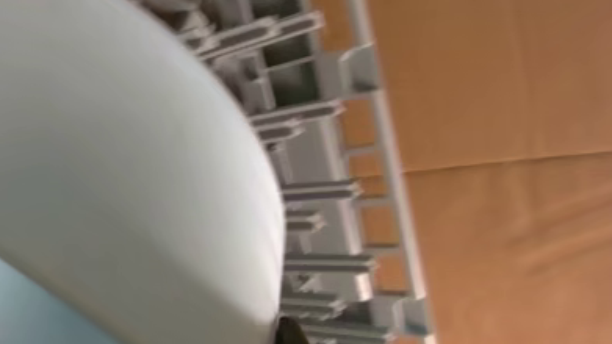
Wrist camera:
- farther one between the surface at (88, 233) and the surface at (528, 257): the surface at (528, 257)
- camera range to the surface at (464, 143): 0.47 metres
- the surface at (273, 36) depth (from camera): 0.34 metres
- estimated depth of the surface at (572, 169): 0.44 metres
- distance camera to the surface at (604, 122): 0.42 metres
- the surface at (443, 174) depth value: 0.48 metres
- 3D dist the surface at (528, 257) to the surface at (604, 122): 0.13 metres
